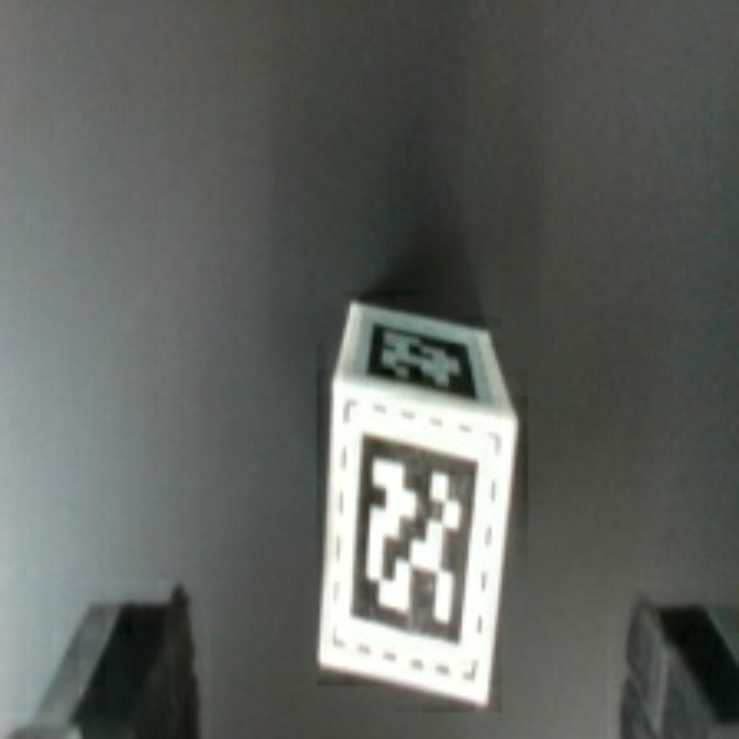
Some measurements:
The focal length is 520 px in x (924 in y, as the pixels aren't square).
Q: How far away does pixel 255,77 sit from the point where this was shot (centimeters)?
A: 10.8
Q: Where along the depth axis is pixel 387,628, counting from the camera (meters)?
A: 0.093
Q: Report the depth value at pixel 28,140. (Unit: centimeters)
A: 11.3
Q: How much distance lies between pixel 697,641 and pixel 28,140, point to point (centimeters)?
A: 13.5
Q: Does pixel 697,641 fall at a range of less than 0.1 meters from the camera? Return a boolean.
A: True
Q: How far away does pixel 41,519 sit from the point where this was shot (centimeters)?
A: 12.7
